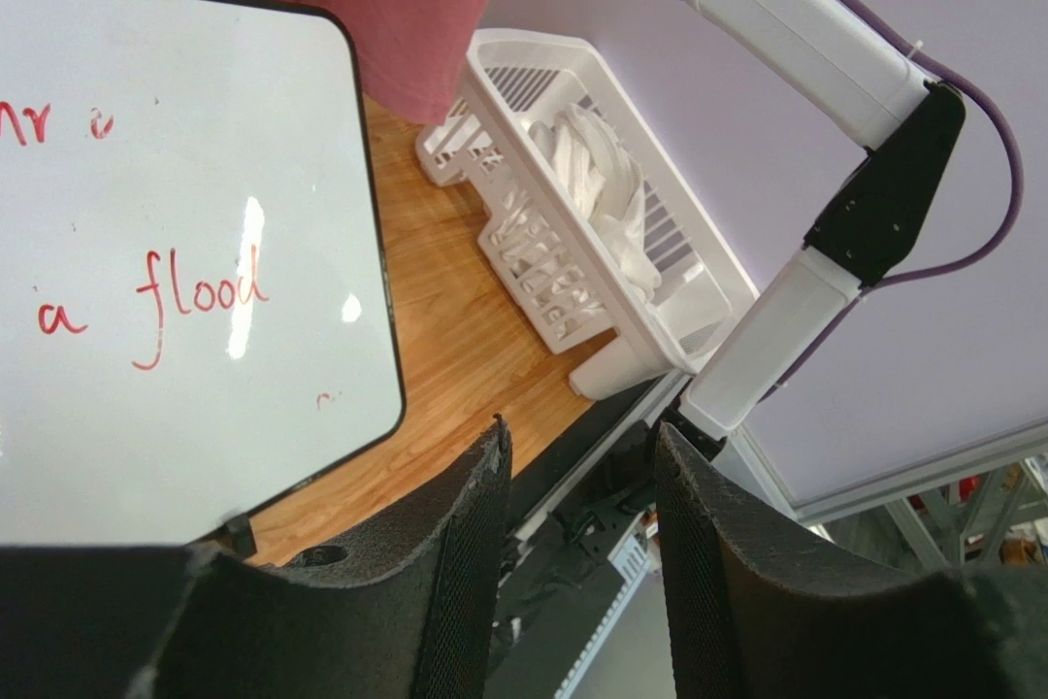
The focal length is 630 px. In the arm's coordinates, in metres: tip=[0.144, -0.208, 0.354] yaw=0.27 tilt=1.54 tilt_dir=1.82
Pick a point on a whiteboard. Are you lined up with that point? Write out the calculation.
Whiteboard: pixel (178, 367)
Going straight down, the gripper lands at: (178, 663)
Gap right in the picture ≈ -0.072 m
Gap up in the picture ≈ 0.128 m
Picture right, in the arm's axes = (cos(yaw), sin(yaw)) = (cos(0.27), sin(0.27)) = (0.964, 0.267)
Picture up, in the arm's axes = (-sin(yaw), cos(yaw)) = (-0.267, 0.964)
Move = gap right × picture right + gap up × picture up = -0.072 × (0.964, 0.267) + 0.128 × (-0.267, 0.964) = (-0.104, 0.104) m
New position = tip + move = (0.144, -0.208) + (-0.104, 0.104) = (0.040, -0.104) m
Length of the move = √((-0.104)² + 0.104²) = 0.147 m
Lined up (within 0.02 m)? 0.147 ≥ 0.02, so no
